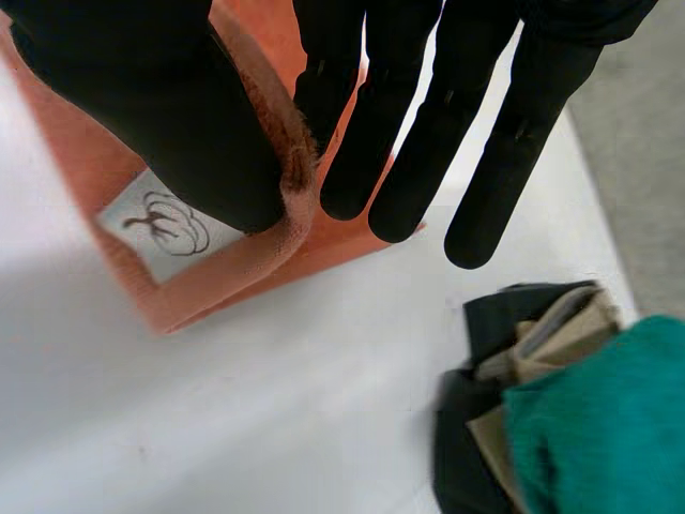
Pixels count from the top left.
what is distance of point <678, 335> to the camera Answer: It's about 28.7 cm away.
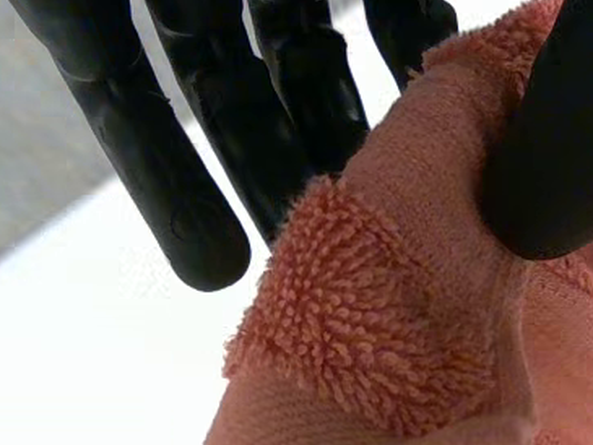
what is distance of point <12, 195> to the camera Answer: It's about 70.6 cm away.
